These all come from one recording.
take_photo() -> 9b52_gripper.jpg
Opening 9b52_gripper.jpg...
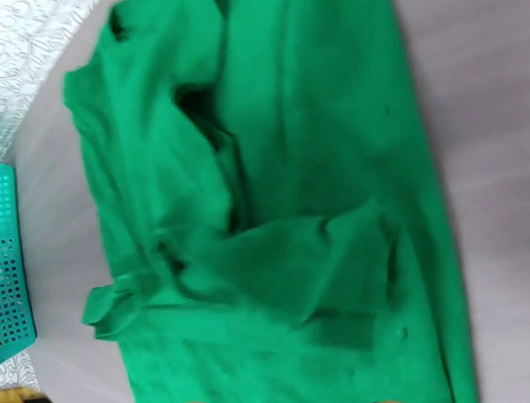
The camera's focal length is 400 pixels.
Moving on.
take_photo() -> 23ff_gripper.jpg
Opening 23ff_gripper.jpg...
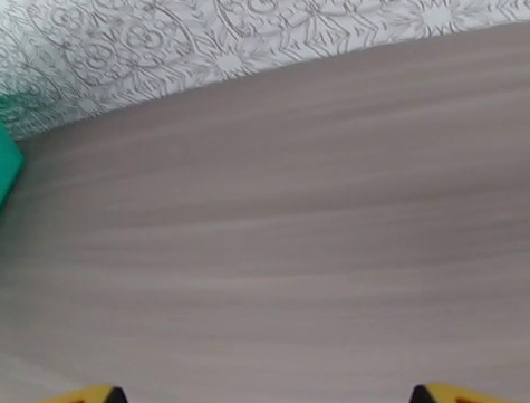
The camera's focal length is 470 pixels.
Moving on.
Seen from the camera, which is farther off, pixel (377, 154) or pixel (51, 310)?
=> Pixel (51, 310) is the farther one.
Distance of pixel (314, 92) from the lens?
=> About 447 mm from the camera.
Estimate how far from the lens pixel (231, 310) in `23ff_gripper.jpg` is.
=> The depth is 354 mm.
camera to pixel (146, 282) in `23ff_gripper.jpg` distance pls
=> Depth: 409 mm.
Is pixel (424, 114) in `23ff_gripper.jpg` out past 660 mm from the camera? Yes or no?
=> no
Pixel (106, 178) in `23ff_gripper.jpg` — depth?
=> About 522 mm from the camera.
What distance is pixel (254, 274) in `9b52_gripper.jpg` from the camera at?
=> About 142 mm from the camera.
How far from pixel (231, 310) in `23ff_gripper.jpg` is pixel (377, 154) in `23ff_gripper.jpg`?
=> Somewhere around 170 mm.
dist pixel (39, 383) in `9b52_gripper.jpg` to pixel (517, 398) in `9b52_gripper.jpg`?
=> My estimate is 775 mm.
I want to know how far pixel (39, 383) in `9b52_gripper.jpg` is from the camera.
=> Roughly 596 mm.
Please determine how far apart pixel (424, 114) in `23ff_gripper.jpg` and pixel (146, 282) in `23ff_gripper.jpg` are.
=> Roughly 283 mm.
